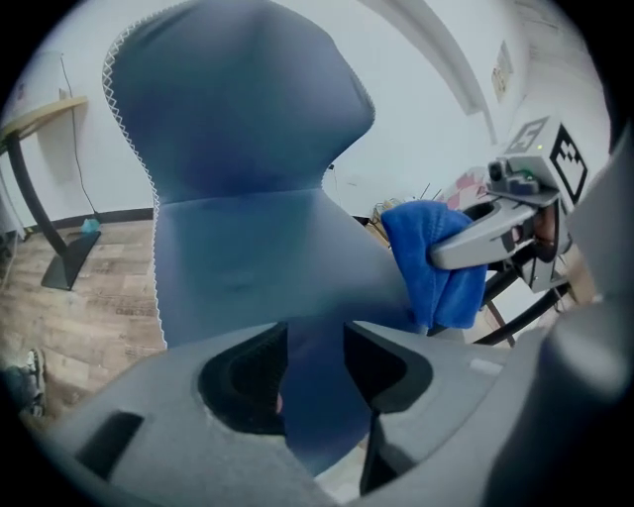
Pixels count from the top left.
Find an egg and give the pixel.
Egg not visible

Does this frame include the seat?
Yes

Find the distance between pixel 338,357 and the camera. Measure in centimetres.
14 centimeters

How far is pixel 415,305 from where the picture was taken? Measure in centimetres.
15 centimeters

